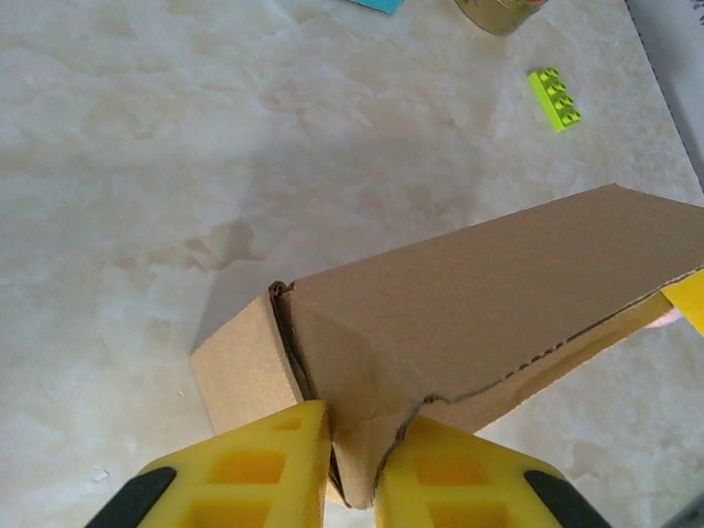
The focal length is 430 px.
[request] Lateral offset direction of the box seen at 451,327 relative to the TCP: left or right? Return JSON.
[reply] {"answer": "right"}
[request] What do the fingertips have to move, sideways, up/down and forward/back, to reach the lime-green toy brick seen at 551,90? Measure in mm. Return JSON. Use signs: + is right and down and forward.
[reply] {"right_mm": 197, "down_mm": -44, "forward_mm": 381}
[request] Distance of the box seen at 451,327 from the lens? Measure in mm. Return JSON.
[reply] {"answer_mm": 81}
